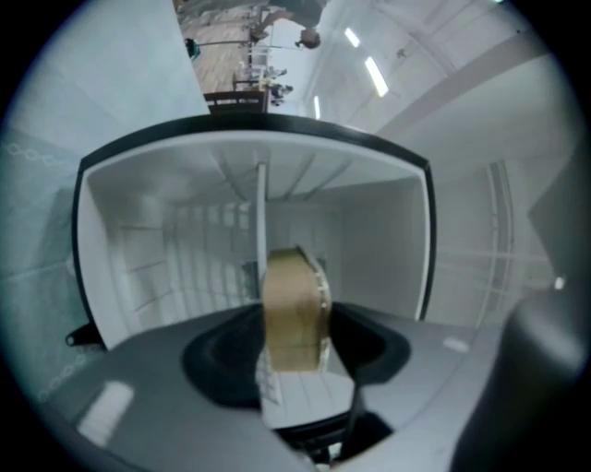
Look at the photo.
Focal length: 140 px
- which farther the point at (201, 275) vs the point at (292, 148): The point at (201, 275).
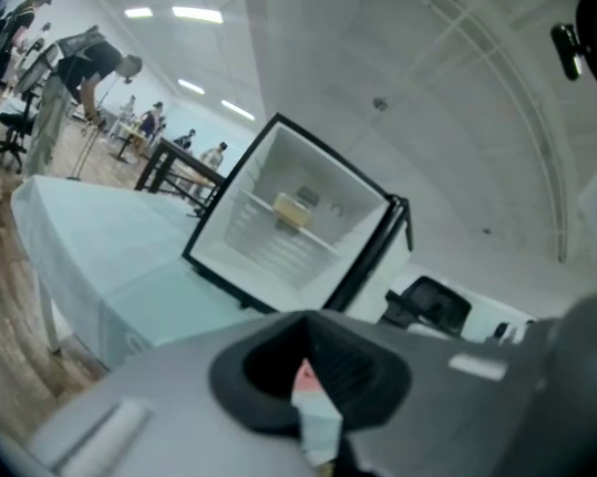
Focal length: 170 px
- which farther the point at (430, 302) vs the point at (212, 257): The point at (430, 302).
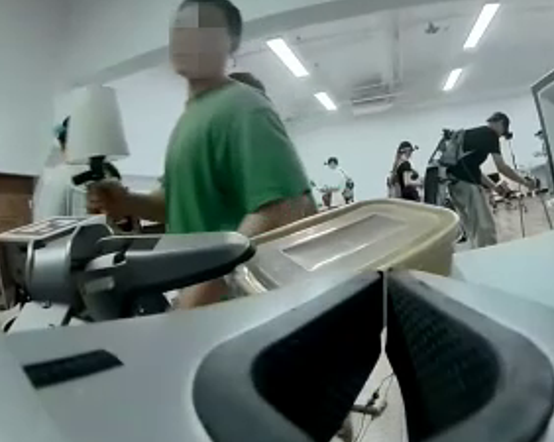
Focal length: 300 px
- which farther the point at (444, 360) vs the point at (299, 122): The point at (299, 122).
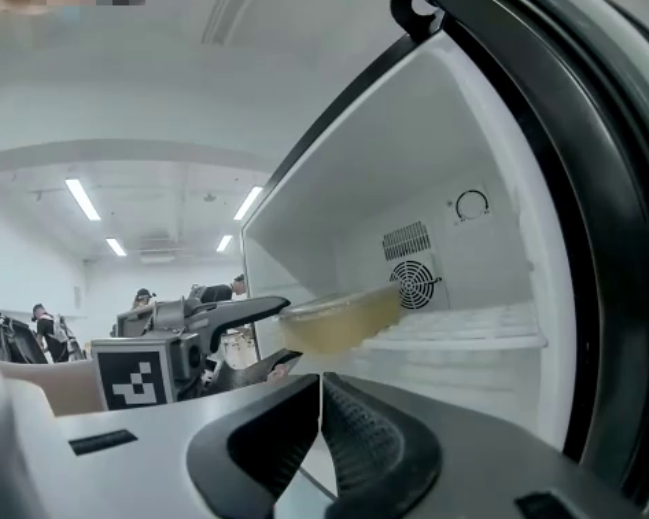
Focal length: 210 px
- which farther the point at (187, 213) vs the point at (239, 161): The point at (187, 213).
